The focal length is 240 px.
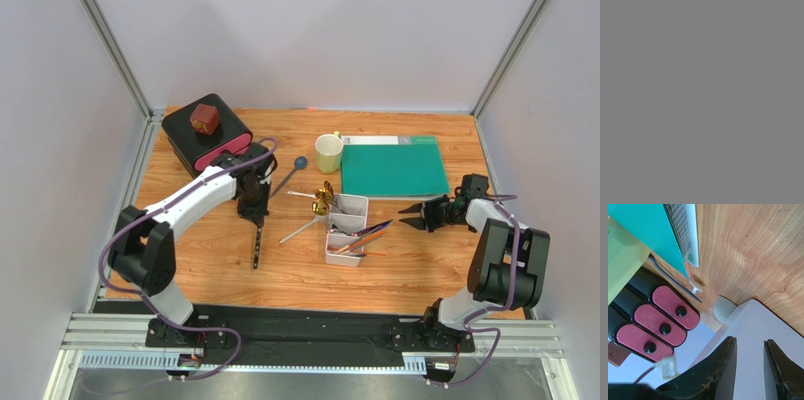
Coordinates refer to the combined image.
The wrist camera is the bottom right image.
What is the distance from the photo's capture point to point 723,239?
0.20m

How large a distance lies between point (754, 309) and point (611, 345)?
49.6 centimetres

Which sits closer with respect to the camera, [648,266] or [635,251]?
[635,251]

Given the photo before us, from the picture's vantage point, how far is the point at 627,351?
658mm

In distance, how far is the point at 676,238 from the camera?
19.8 centimetres

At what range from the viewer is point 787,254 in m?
0.15

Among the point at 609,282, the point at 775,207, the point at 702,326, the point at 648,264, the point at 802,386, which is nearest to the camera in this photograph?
the point at 802,386

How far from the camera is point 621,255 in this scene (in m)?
0.34

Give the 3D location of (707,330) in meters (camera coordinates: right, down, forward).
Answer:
(0.011, 0.117, 1.006)

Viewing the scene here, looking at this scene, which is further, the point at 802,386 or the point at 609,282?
the point at 609,282

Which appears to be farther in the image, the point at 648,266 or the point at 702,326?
the point at 702,326

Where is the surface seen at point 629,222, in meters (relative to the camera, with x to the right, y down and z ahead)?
(-0.080, -0.085, 0.278)

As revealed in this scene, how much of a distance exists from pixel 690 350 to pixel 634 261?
2.255 ft

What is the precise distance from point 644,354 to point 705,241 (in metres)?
0.47

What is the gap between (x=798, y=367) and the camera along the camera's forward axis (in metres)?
0.09

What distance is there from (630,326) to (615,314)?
2.25 inches

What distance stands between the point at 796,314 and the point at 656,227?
145mm

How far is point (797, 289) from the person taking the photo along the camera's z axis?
0.18 m

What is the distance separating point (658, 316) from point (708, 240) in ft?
1.42

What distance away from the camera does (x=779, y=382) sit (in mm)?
71

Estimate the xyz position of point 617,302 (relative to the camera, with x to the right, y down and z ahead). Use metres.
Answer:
(-0.215, 0.002, 0.641)

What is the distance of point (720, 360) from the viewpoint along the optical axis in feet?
0.32

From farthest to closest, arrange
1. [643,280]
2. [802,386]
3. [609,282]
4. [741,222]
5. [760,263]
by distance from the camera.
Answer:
[643,280], [609,282], [760,263], [741,222], [802,386]
